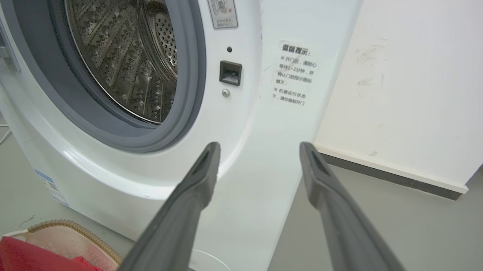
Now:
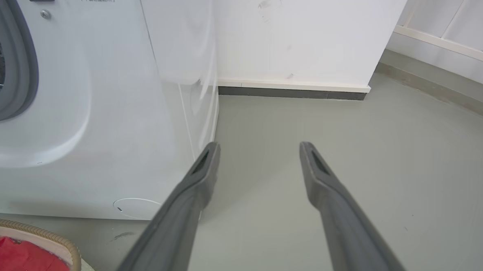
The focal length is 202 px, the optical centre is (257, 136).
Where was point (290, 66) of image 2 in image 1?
[376, 145]
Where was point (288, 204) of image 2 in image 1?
out of view
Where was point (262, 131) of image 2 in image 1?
hidden
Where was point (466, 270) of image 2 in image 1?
out of view
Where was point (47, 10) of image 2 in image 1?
[229, 90]
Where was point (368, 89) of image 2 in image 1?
[464, 190]
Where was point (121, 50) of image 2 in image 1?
[284, 140]
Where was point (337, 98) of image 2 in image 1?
[424, 190]
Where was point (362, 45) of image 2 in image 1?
[466, 141]
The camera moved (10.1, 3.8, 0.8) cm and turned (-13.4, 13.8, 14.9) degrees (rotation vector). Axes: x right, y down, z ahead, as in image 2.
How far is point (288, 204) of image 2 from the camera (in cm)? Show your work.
In image 1: out of view, so can't triangulate
Estimated depth ≈ 55.3 cm
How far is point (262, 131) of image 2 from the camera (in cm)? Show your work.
In image 1: hidden, so can't triangulate
Estimated depth ≈ 76.2 cm
